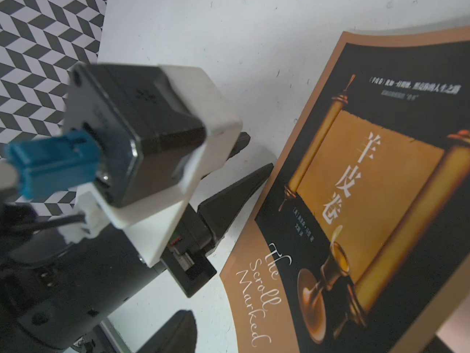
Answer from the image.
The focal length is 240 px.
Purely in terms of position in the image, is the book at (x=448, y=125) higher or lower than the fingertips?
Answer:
Higher
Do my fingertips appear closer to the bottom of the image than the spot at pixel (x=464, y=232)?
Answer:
Yes
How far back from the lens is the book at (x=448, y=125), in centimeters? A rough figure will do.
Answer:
10 cm
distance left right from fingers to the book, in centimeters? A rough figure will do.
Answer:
Right 7 cm
